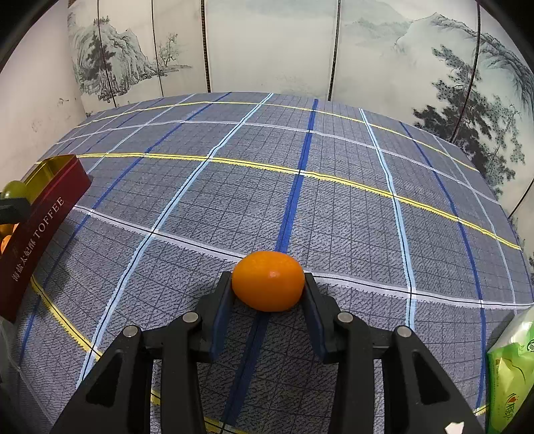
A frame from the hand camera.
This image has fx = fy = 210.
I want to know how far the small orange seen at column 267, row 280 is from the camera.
9.5 centimetres

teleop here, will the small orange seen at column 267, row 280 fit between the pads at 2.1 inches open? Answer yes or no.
yes

